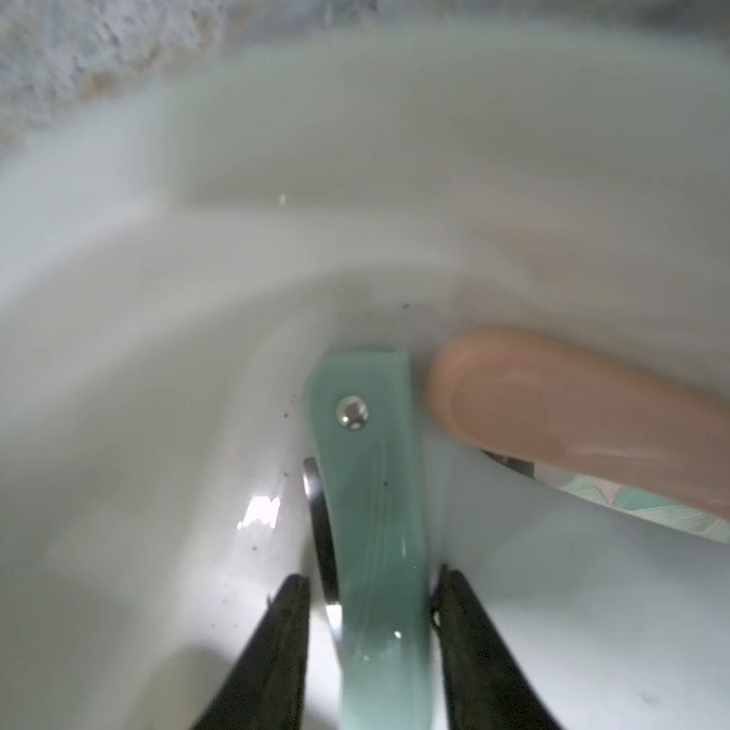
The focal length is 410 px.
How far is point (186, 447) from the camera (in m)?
0.089
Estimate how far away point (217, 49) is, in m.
0.074
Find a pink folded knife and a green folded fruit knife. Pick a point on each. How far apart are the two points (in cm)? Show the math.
Pink folded knife: at (656, 443), depth ≈ 7.6 cm
Green folded fruit knife: at (371, 481), depth ≈ 8.0 cm
Offset across the image ≈ 5.3 cm
Depth offset = 8.0 - 7.6 = 0.4 cm
Straight-line distance = sqrt(offset across the image^2 + depth offset^2) = sqrt(5.3^2 + 0.4^2) = 5.3 cm
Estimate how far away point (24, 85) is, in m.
0.077
